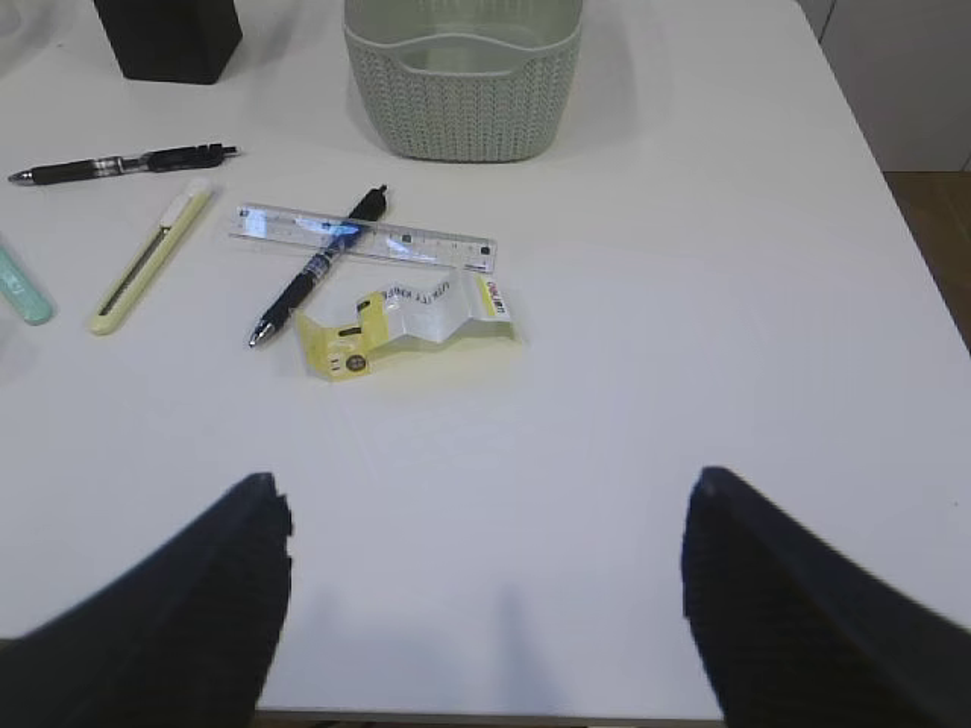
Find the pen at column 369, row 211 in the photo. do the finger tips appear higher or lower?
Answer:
In the photo, the finger tips appear lower than the pen at column 369, row 211.
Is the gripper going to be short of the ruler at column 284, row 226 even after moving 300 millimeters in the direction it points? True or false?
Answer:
true
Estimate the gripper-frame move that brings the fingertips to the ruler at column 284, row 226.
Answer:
It's 4.6 inches to the left, 2.3 inches down and 14.1 inches forward in the gripper's frame.
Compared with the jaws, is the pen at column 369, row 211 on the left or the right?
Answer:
For the pen at column 369, row 211, it's left.
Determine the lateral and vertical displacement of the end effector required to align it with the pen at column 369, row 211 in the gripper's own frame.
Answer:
The sideways and vertical offset from the gripper's axis to the pen at column 369, row 211 is 2.6 inches to the left and 2.0 inches down.
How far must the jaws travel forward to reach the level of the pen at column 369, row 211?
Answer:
About 14.6 inches along the axis.
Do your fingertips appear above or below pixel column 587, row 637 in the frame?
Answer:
In the frame, the fingertips are above pixel column 587, row 637.
